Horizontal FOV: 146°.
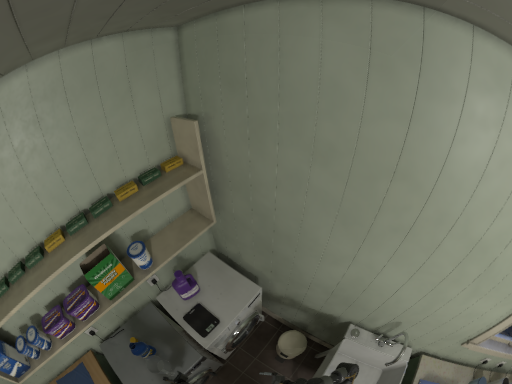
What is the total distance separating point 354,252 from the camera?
792 mm

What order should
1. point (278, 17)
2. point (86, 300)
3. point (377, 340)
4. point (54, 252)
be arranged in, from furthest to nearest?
point (377, 340) → point (86, 300) → point (54, 252) → point (278, 17)

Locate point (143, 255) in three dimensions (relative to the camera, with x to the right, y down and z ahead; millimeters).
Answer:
(-561, 317, 862)

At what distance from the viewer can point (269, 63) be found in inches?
23.57

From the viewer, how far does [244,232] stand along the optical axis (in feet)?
4.187

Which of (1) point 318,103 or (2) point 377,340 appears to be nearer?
(1) point 318,103

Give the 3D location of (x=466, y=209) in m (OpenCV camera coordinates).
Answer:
(0.678, 0.056, 0.391)

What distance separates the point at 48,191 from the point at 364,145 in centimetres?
122.6

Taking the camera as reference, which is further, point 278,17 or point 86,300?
point 86,300

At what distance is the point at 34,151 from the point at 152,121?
59.6cm

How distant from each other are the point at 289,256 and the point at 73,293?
1212 millimetres

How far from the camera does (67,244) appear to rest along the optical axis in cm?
56.0

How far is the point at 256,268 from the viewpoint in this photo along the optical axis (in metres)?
1.457

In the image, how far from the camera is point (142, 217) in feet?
3.327

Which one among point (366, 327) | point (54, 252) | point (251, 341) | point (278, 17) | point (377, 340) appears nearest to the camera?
point (278, 17)

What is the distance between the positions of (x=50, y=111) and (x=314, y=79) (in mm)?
984

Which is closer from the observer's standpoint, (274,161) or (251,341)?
(274,161)

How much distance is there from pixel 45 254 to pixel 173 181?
73.5 cm

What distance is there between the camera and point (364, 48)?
0.397 m

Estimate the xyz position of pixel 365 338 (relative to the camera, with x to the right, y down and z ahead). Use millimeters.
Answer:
(724, 969, 943)

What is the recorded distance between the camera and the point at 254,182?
968 mm

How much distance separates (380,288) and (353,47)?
1017mm

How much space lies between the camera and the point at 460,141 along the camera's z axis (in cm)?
33.9
